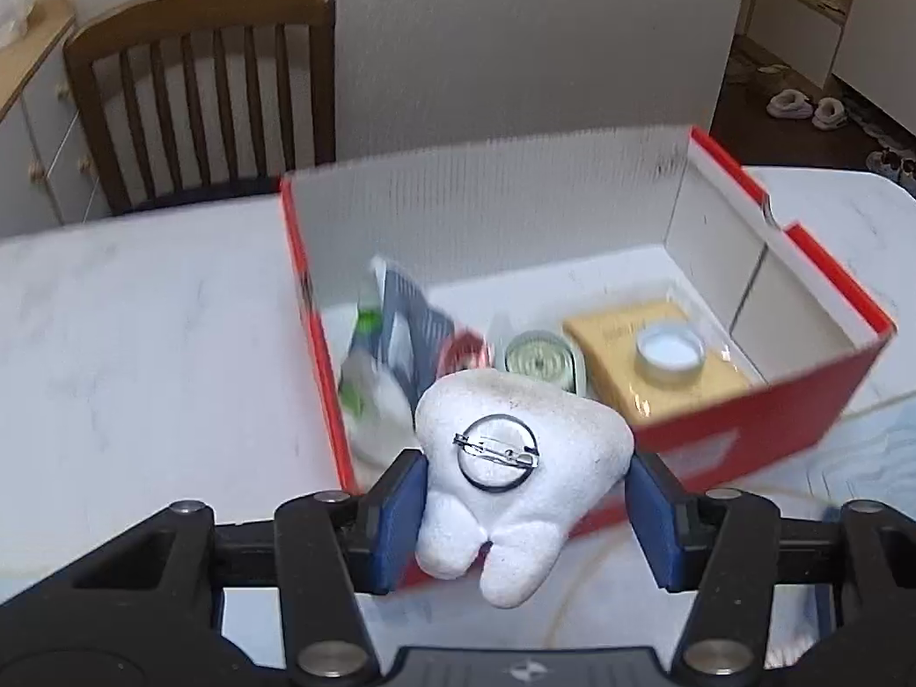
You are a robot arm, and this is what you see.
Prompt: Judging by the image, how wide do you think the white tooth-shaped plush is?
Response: 40 mm.

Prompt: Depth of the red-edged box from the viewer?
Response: 459 mm.

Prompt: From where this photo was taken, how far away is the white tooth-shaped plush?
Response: 142 mm.

